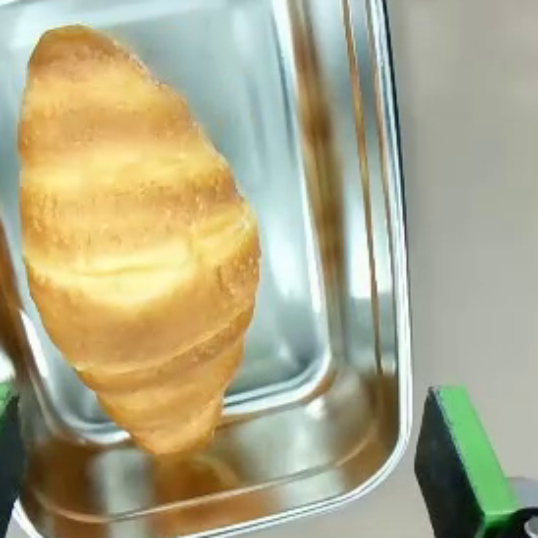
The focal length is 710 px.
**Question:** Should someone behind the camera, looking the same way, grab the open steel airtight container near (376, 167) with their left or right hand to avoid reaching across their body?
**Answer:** right

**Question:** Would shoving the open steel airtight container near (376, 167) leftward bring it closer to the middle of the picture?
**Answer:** yes

